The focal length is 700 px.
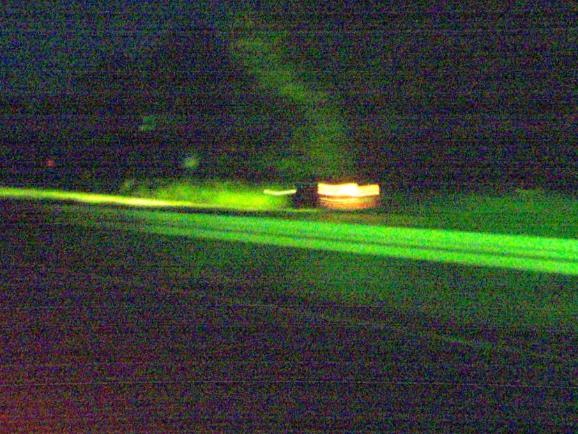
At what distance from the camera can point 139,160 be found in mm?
60654

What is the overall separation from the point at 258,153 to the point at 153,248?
32347 millimetres

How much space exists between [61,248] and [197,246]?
2.38 meters

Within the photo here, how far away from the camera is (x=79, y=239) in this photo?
417 inches

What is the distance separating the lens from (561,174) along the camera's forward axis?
26135 mm

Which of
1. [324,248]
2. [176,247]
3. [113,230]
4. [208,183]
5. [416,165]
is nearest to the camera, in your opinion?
[324,248]

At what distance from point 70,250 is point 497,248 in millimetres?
6451

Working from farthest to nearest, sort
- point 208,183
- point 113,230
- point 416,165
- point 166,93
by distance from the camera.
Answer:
point 166,93 > point 208,183 > point 416,165 > point 113,230

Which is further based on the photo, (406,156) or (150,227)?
(406,156)

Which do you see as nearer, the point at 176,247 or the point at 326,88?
the point at 176,247

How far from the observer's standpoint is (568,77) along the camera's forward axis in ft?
87.5

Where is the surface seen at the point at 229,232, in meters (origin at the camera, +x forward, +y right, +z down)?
(8.80, -0.76, 0.18)

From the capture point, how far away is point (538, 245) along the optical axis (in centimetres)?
643

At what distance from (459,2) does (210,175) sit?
23.6m

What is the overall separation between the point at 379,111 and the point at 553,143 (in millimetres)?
9105

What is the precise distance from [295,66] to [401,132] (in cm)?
732

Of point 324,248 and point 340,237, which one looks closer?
point 340,237

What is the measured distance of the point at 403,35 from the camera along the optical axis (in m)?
23.9

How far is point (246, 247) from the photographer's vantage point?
29.9 ft

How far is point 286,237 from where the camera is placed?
26.9ft

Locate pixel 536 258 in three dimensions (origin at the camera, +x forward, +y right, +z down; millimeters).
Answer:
(6372, 2201, 349)

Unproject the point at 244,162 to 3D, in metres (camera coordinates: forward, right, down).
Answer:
(44.97, -2.91, -3.44)

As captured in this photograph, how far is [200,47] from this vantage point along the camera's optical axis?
6892 centimetres
